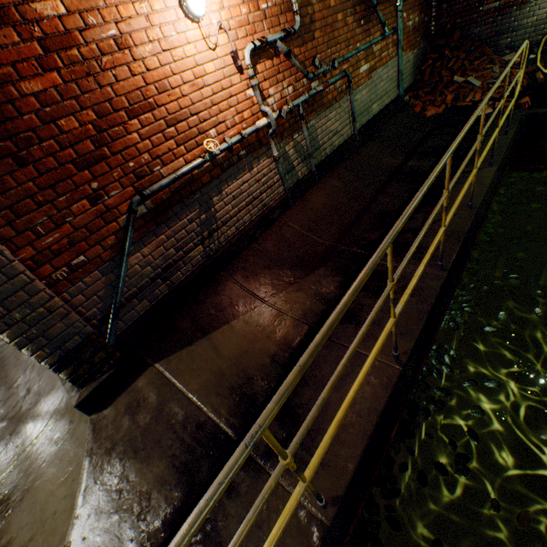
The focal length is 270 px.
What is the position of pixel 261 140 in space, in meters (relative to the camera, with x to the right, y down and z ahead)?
(-0.16, -1.76, 3.62)

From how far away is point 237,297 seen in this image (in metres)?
3.28

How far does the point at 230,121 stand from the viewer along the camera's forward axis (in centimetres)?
321

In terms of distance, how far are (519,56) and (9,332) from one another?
1012cm

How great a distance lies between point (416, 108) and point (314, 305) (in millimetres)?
5853

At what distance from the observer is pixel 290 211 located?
13.6 ft

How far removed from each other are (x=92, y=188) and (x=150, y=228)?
60cm

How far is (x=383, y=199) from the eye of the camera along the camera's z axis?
4234mm

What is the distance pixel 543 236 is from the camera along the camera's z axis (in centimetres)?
639

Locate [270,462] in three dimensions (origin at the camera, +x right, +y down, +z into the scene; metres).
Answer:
(-0.02, 1.47, 2.13)

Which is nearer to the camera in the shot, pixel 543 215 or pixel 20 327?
pixel 20 327

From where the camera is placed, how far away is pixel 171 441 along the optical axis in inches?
92.4

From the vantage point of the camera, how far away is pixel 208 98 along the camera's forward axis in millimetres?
2955

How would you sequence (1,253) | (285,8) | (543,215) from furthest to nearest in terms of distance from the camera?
(543,215) → (285,8) → (1,253)

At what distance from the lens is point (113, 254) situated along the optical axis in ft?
8.50

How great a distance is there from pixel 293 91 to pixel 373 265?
3.45 meters

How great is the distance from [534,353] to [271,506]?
7.87m

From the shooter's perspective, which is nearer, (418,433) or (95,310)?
(95,310)

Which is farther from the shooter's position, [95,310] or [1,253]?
[95,310]

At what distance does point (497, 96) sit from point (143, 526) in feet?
29.4

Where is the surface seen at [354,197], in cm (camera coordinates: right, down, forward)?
(130, -122, 439)

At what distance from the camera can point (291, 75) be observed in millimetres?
3768

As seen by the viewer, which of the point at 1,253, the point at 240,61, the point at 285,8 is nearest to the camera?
the point at 1,253
